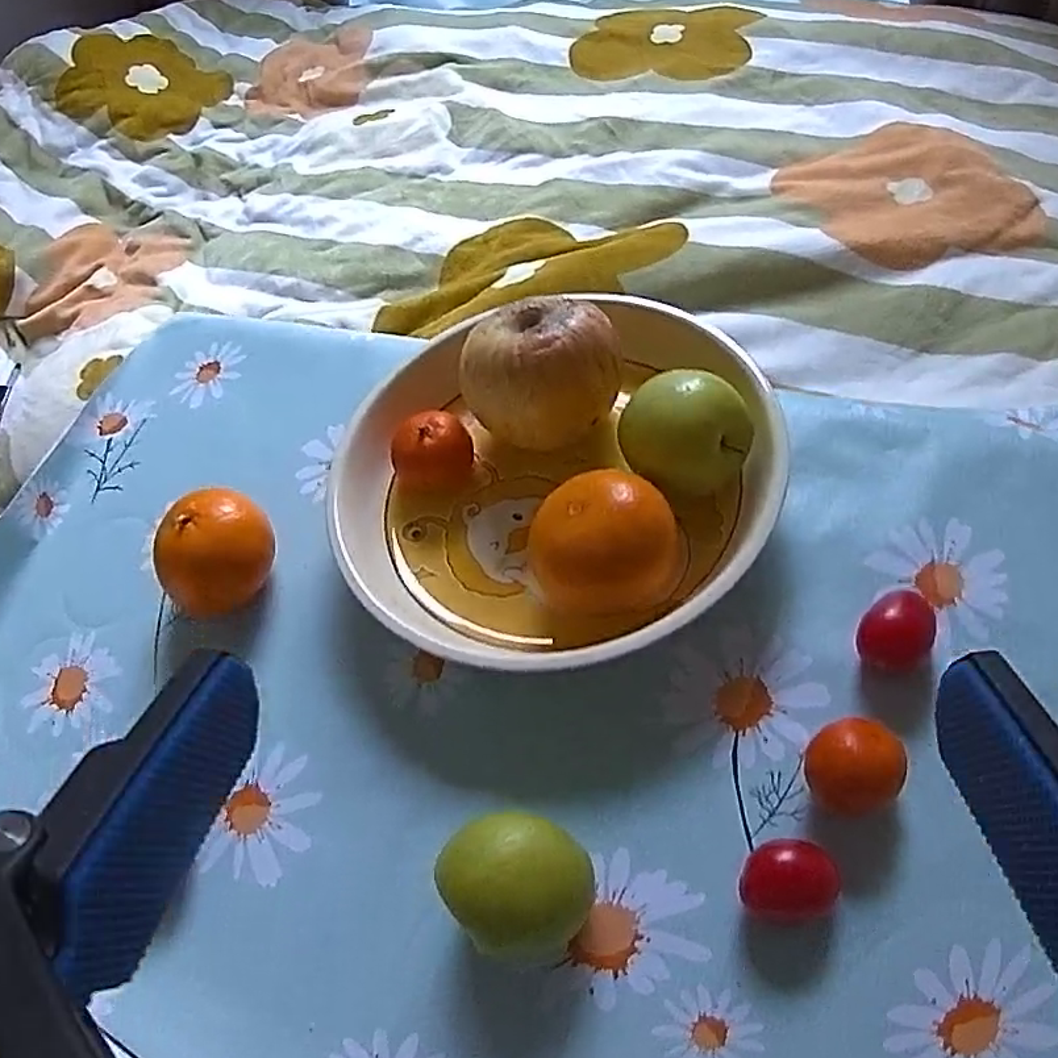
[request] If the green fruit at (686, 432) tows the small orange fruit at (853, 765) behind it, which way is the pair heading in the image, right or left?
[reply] Left
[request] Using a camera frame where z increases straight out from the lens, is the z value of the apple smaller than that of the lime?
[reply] No
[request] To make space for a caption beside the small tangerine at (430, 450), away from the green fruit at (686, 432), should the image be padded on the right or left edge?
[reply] Left
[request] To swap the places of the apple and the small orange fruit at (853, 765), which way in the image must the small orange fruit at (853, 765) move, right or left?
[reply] Left
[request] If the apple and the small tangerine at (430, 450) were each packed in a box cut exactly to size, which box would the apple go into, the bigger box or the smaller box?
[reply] The bigger box
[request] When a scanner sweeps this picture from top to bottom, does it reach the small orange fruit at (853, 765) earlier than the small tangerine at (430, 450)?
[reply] No
